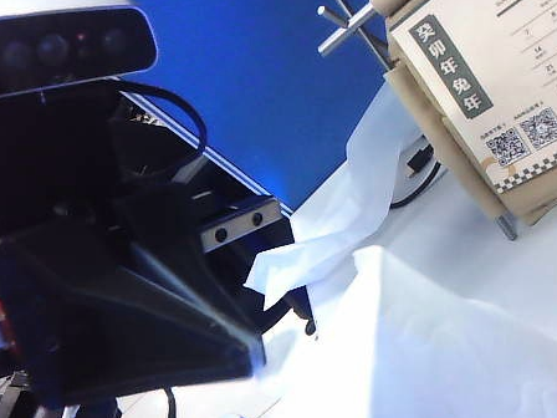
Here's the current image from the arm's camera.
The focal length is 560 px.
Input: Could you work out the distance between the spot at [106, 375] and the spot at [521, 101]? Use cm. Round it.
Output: 24 centimeters.
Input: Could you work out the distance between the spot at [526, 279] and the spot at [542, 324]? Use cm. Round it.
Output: 3 centimeters.
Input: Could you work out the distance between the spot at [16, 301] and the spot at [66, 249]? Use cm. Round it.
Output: 2 centimeters.
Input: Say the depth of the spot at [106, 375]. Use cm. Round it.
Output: 18 centimeters.
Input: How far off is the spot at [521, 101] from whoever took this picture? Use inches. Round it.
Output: 12 inches.
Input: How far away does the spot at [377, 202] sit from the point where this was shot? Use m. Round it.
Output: 0.45 meters.
